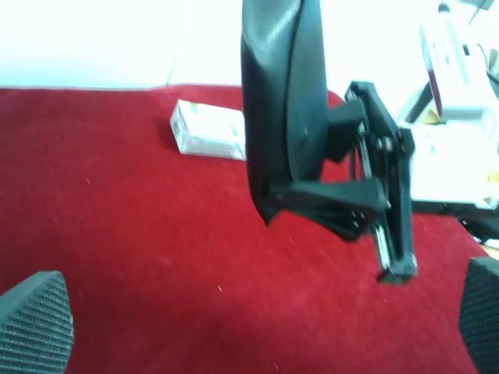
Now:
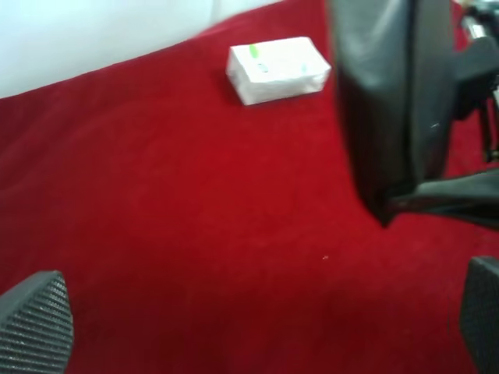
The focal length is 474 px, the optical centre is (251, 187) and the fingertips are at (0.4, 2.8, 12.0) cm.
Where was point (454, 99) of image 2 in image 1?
[325, 136]
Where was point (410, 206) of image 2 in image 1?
[285, 202]
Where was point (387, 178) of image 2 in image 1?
[272, 170]
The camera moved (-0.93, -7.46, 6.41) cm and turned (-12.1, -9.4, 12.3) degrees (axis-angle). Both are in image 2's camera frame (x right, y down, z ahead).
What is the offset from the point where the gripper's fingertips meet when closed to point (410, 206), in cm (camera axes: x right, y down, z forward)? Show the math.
Same point in image 1: (285, 202)
Lens distortion: small
With the camera's turn undone = (285, 202) rotated by (12.1, 9.4, -12.3) degrees = (357, 84)
Parallax in y = 84 - 206 = -122 px
Pixels from centre = 84 - 187 = -103 px
Depth = (focal length * move down - pixels from centre * move ahead) / parallax = (474 * (-7.46) - (-103) * 6.41) / (-122) = (-3536.04 - (-660.23)) / (-122) = -2875.81 / (-122) = 23.6 cm
Right of the camera = (x - centre x) * depth / focal length = (410 - 251) * 23.6 / 474 = 7.9 cm
Down from the camera = (y - centre y) * depth / focal length = (206 - 187) * 23.6 / 474 = 0.9 cm
Offset = (right, down, depth) - fingertips = (7.9, 0.9, 23.6) - (0.4, 2.8, 12.0) = (7.5, -1.9, 11.6) cm
If I closed now, would that point be between the fingertips? no
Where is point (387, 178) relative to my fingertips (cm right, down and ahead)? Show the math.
Same point in image 1: (272, 170)
Lens distortion: small
With the camera's turn undone = (272, 170) rotated by (12.1, 9.4, -12.3) degrees = (337, 54)
Parallax in y = 54 - 178 = -124 px
Pixels from centre = 54 - 187 = -133 px
Depth = (focal length * move down - pixels from centre * move ahead) / parallax = (474 * (-7.46) - (-133) * 6.41) / (-124) = (-3536.04 - (-852.53)) / (-124) = -2683.51 / (-124) = 21.6 cm
Right of the camera = (x - centre x) * depth / focal length = (387 - 251) * 21.6 / 474 = 6.2 cm
Down from the camera = (y - centre y) * depth / focal length = (178 - 187) * 21.6 / 474 = -0.4 cm
Offset = (right, down, depth) - fingertips = (6.2, -0.4, 21.6) - (0.4, 2.8, 12.0) = (5.8, -3.2, 9.6) cm
If I closed now, would that point be between the fingertips? no
